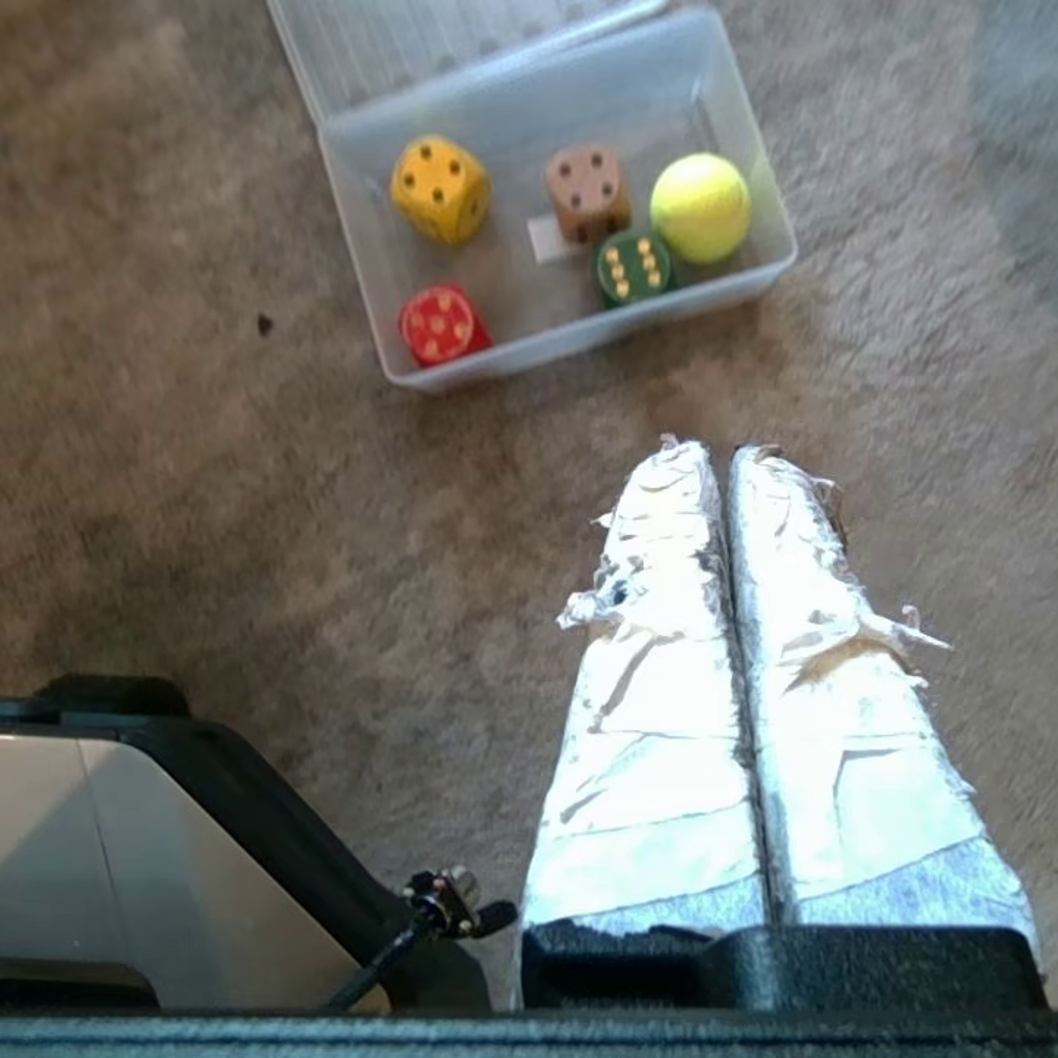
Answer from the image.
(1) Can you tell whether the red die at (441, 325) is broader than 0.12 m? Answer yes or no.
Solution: no
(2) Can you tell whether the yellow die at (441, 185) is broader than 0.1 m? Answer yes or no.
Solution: no
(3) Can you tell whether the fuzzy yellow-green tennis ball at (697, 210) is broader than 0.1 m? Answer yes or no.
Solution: no
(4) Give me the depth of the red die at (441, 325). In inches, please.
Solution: about 23.9 in
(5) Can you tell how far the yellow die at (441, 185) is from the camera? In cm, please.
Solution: about 61.5 cm
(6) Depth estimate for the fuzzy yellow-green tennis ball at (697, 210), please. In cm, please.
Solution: about 60.9 cm
